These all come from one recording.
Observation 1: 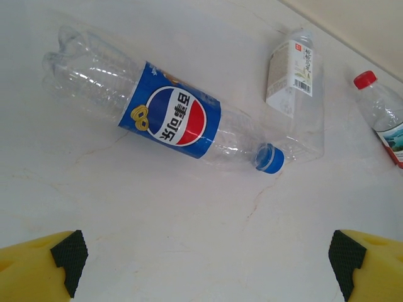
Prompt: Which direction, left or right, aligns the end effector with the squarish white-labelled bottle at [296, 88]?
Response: Right

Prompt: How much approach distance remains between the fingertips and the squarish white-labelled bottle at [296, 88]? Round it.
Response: Roughly 23 cm

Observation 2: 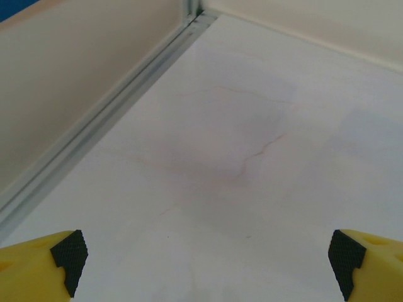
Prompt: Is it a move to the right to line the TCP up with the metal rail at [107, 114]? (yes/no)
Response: No

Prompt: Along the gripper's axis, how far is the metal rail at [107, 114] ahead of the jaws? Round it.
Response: Roughly 27 cm

